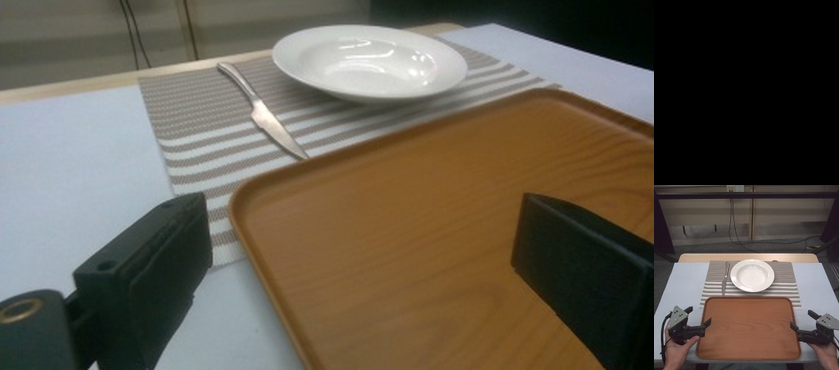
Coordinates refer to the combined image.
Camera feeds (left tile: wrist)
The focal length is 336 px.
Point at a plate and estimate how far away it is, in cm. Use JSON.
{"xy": [370, 59], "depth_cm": 42.3}
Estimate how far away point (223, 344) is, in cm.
16.1
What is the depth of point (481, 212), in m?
0.231
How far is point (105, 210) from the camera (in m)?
0.222
